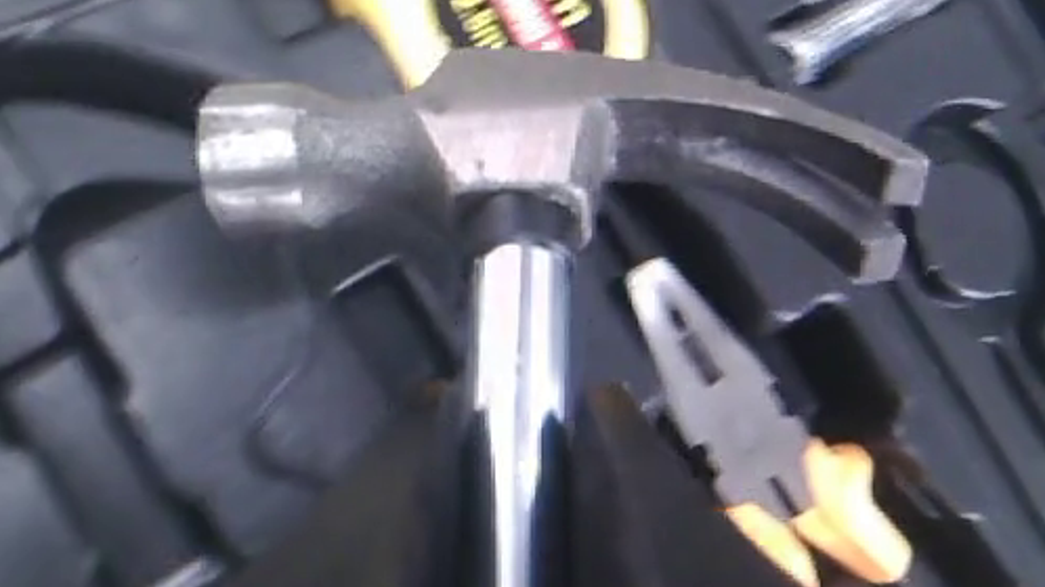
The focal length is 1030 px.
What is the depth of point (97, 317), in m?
0.174
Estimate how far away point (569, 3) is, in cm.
21.6
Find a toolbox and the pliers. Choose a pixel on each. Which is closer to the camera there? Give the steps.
Toolbox: at (93, 401), depth ≈ 17.1 cm
Pliers: at (796, 493), depth ≈ 21.3 cm
Depths: 17.1 < 21.3
Answer: toolbox
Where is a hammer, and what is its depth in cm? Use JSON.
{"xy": [502, 149], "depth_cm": 12.4}
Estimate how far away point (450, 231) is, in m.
0.126
